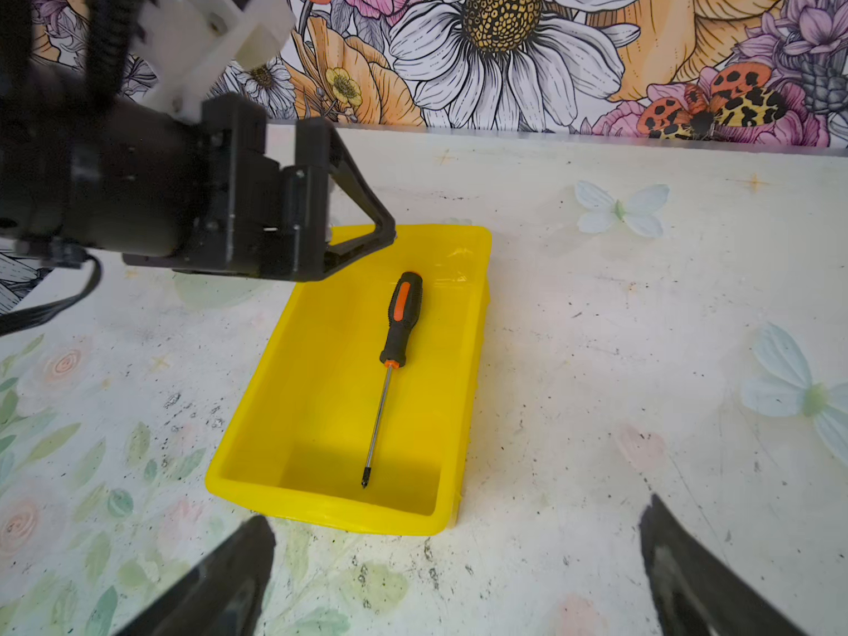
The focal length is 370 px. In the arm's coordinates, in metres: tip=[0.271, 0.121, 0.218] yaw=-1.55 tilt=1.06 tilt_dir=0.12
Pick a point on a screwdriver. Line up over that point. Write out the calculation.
Screwdriver: at (406, 303)
Where the gripper would land: (508, 565)
Error right in the image ~ -0.082 m
Error up in the image ~ 0.206 m
Image right, in the arm's axes = (cos(yaw), sin(yaw)) = (cos(-1.55), sin(-1.55)) = (0.021, -1.000)
Image up, in the arm's axes = (-sin(yaw), cos(yaw)) = (1.000, 0.021)
Move = error right * image right + error up * image up = -0.082 * (0.021, -1.000) + 0.206 * (1.000, 0.021) = (0.204, 0.086) m
New position = tip + move = (0.271, 0.121) + (0.204, 0.086) = (0.475, 0.207) m
Distance to move = sqrt(0.204**2 + 0.086**2) = 0.221 m
Lined up before the move (within 0.02 m)? 0.221 >= 0.02, so no
